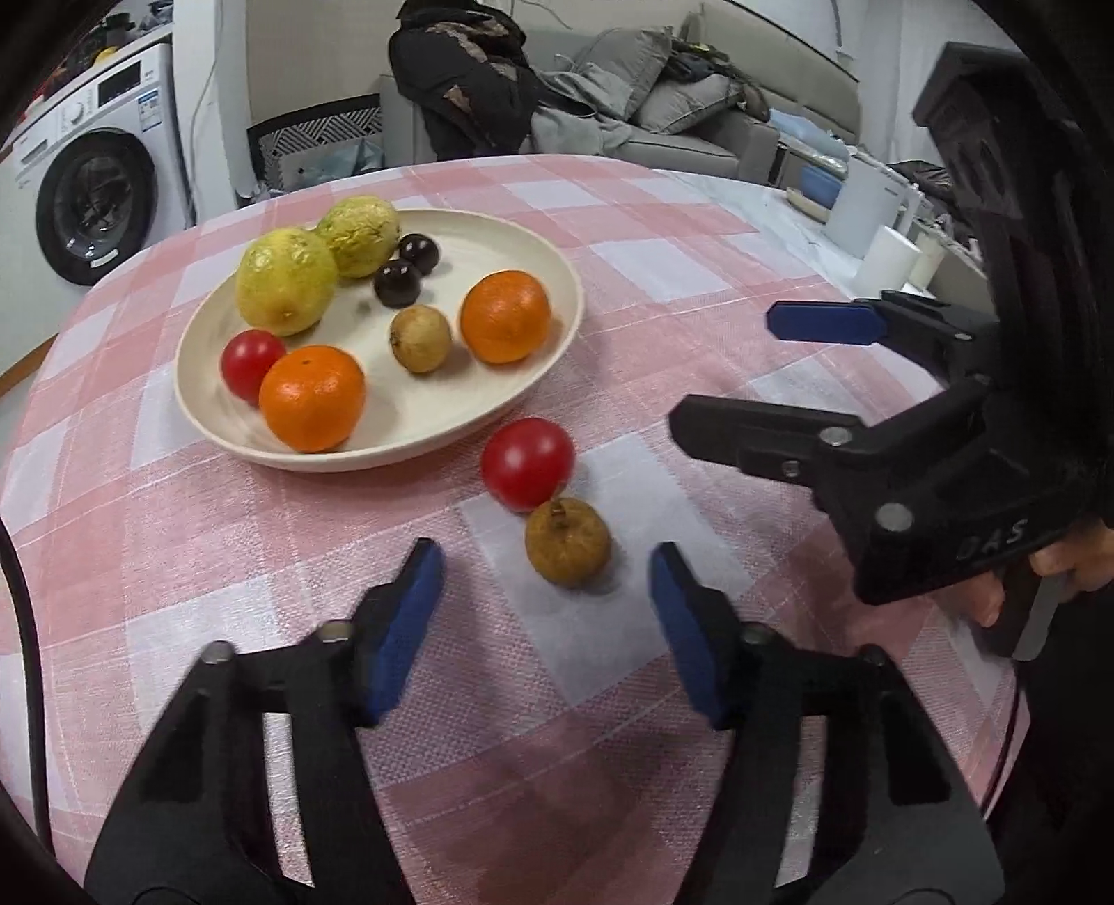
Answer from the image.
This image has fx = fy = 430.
In the robot's view, is the small brown fruit at (566, 532) wider than 56 mm?
[A] No [B] Yes
A
Relative to the small brown fruit at (566, 532), where is the plate at (411, 416) along the camera's left/right, up/down and forward/back axes?
[A] left by 57 mm, then up by 34 mm, then forward by 45 mm [B] right by 57 mm, then up by 34 mm, then forward by 45 mm [C] left by 57 mm, then down by 34 mm, then forward by 45 mm [D] right by 57 mm, then down by 34 mm, then forward by 45 mm
A
